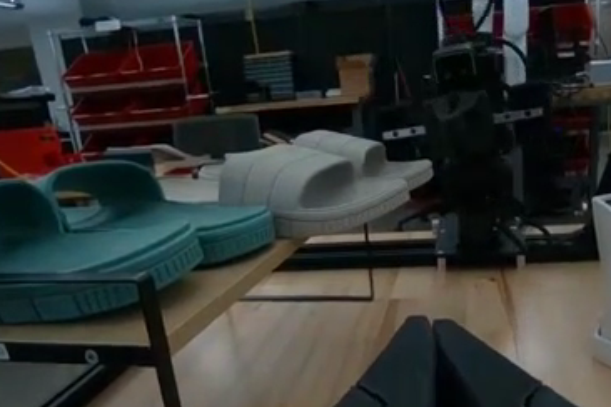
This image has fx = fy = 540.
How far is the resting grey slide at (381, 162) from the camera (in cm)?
52.9
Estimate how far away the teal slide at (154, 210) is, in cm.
39.6
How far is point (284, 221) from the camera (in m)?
0.412
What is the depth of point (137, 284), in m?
0.253
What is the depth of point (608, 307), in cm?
46.7
